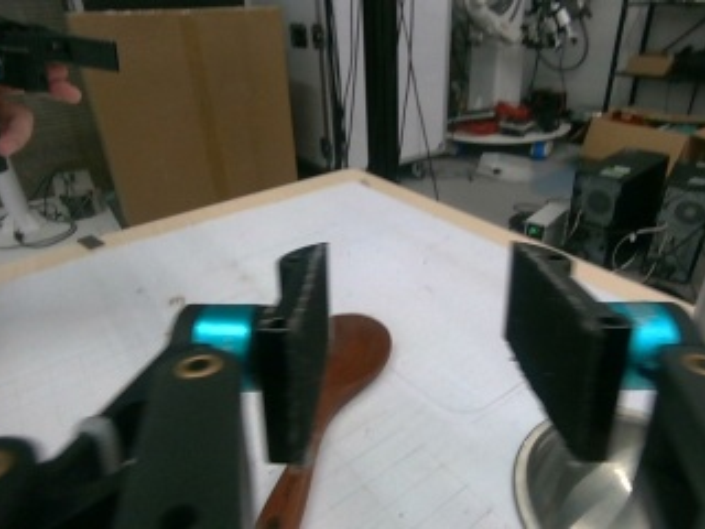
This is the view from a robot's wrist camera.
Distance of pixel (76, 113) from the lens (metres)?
around 2.329m
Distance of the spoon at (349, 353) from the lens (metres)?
around 0.384m
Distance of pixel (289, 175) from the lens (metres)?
around 2.229m
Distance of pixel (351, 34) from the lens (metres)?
around 1.578m
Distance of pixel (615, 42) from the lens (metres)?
around 2.831m
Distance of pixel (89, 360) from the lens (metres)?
around 0.414m
